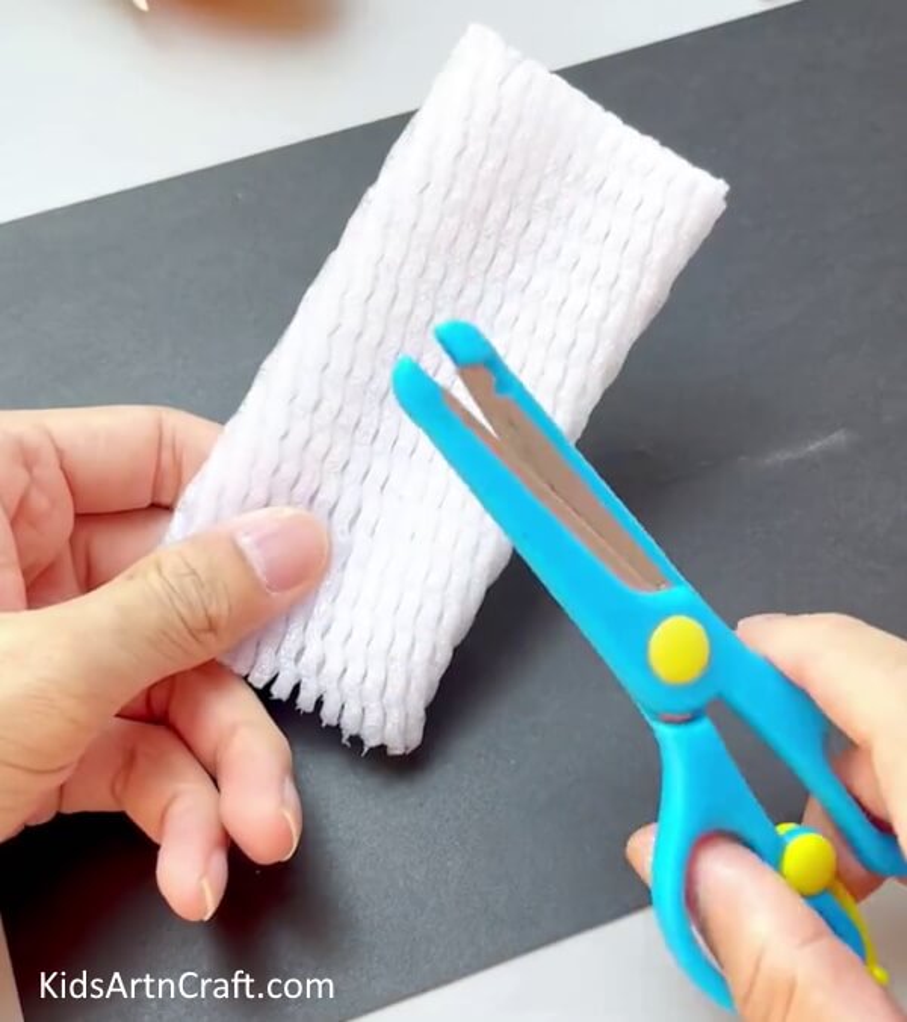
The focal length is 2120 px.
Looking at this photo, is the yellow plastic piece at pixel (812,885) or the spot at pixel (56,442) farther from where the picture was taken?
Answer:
the spot at pixel (56,442)
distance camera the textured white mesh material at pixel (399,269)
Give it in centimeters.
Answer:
42.4 centimeters
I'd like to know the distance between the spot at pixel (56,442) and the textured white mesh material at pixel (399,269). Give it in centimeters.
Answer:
7.9 centimeters
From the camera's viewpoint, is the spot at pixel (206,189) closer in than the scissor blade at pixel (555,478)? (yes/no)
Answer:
no
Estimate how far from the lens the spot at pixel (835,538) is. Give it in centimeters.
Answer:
44.4 centimeters
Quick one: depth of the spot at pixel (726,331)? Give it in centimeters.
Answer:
47.0 centimeters
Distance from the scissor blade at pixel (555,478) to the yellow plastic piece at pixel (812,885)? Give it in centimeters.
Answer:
8.5 centimeters
